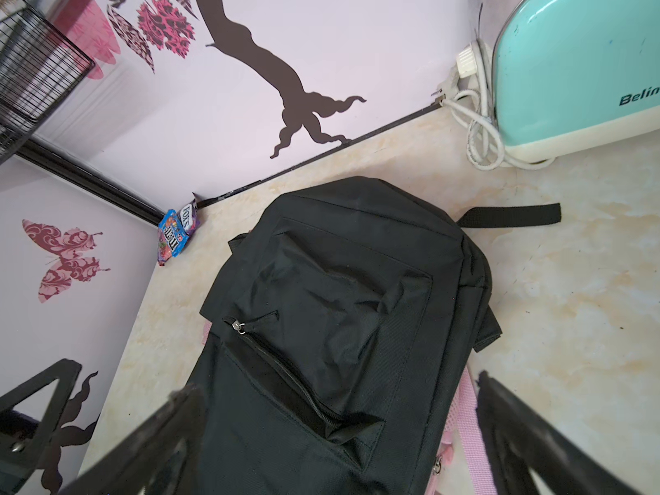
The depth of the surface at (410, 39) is 16.7 inches.
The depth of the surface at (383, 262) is 12.3 inches.
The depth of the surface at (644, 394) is 8.8 inches.
